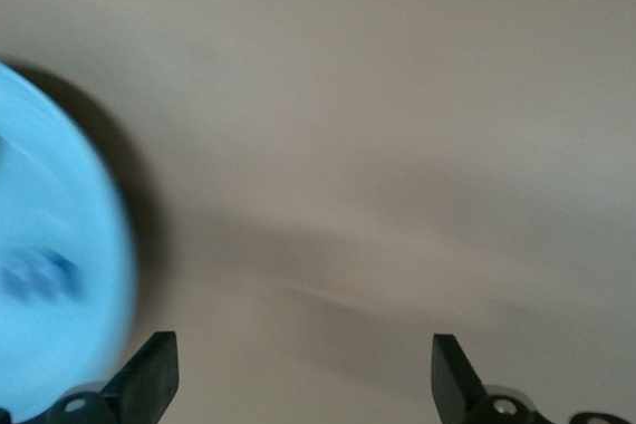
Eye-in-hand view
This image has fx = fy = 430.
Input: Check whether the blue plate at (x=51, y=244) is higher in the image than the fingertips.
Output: Yes.
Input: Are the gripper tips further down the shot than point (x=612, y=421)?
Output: No.
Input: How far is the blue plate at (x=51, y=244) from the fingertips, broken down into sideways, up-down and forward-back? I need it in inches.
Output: The hand-frame displacement from the fingertips to the blue plate is 5.3 inches to the left, 1.2 inches up and 2.3 inches forward.
